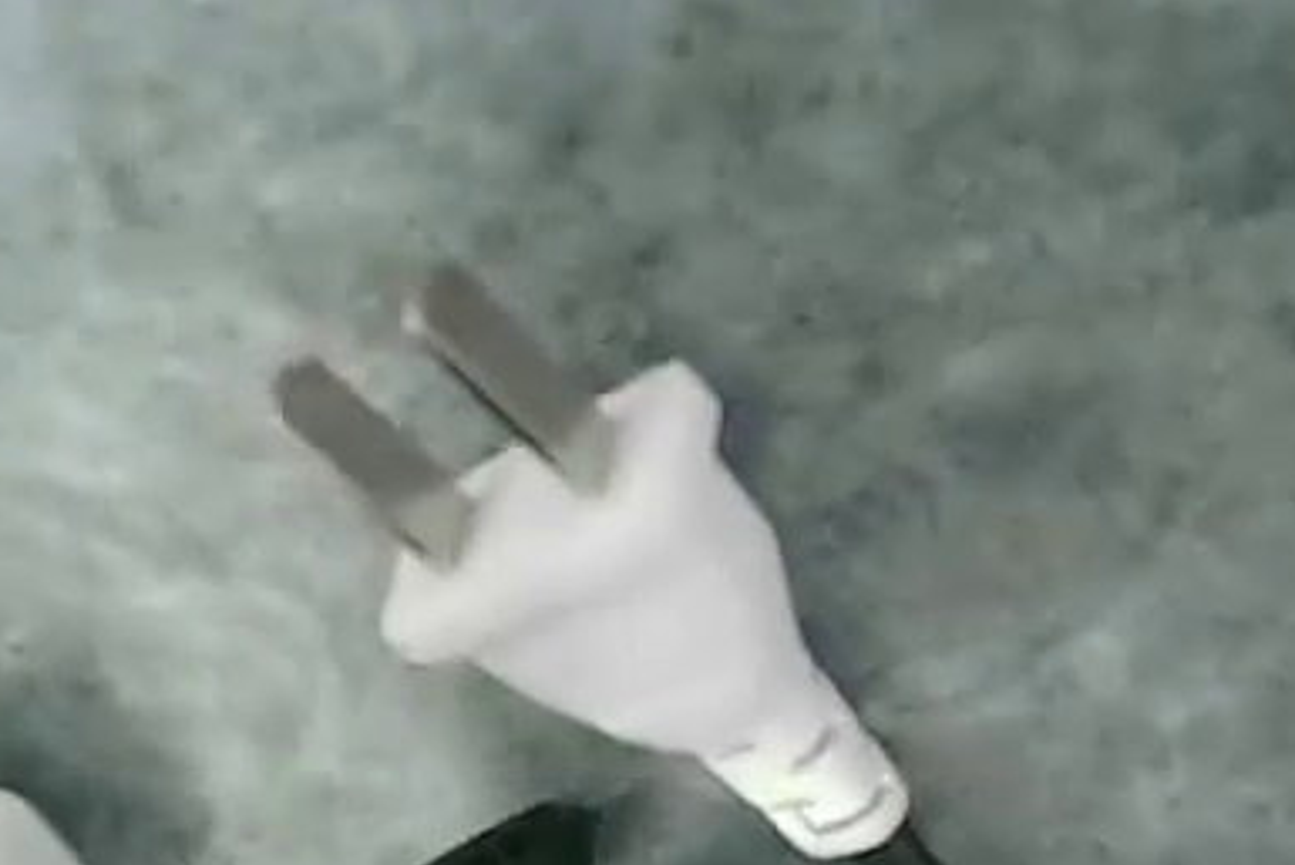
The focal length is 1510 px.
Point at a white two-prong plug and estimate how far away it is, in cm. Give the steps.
Position in the image: (597, 567)
Edge pixels: (441, 662), (759, 508)
Apparent size = √((759 - 441)² + (662 - 508)²) = 353 px
Real size ≈ 2.3 cm
Depth = focal length · real size / apparent size = 1510 · 2.3 / 353 = 9.8 cm
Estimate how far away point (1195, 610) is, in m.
0.11
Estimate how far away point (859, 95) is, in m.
0.09
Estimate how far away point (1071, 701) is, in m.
0.12
